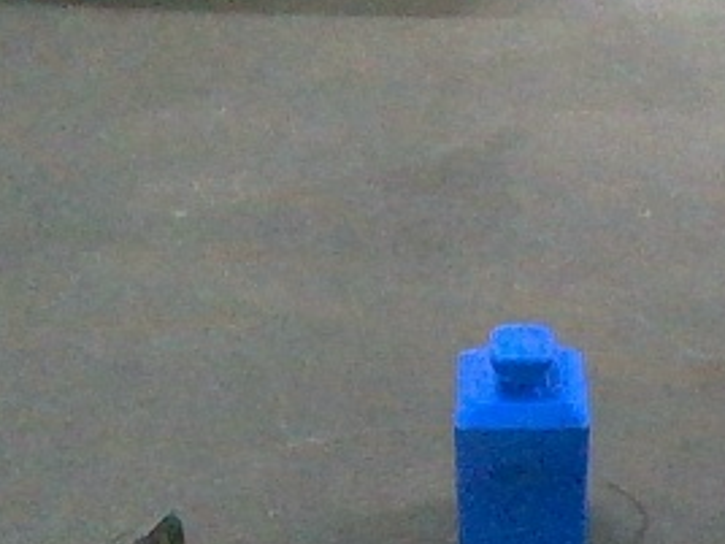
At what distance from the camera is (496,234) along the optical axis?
0.645 metres

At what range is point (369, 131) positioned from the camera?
80.1 centimetres

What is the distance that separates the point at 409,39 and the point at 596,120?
0.814 ft

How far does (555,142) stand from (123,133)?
0.305 m

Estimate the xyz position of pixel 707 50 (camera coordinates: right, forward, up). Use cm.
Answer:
(30.7, 95.3, 19.9)

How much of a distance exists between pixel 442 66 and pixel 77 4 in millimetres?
392

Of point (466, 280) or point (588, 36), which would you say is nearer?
point (466, 280)

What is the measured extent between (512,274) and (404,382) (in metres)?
0.118

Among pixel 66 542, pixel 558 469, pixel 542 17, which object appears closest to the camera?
pixel 558 469

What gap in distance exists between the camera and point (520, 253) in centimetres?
62.1

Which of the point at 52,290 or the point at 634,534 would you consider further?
the point at 52,290

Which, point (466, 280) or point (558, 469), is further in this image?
point (466, 280)

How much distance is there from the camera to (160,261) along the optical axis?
0.636 metres

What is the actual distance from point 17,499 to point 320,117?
434 millimetres

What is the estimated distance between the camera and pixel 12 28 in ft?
3.459

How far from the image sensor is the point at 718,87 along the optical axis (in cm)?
86.5

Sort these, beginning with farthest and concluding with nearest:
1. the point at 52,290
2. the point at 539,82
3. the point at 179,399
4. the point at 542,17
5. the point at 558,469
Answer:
the point at 542,17
the point at 539,82
the point at 52,290
the point at 179,399
the point at 558,469

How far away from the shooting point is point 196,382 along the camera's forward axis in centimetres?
52.4

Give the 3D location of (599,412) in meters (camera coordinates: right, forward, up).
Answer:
(0.106, 0.477, -0.063)

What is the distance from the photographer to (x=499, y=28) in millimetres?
1013

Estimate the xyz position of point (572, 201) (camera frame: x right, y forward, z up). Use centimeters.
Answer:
(13.2, 68.0, 4.4)

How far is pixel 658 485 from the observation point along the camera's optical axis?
430 millimetres

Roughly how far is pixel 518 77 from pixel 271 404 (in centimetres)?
48.0
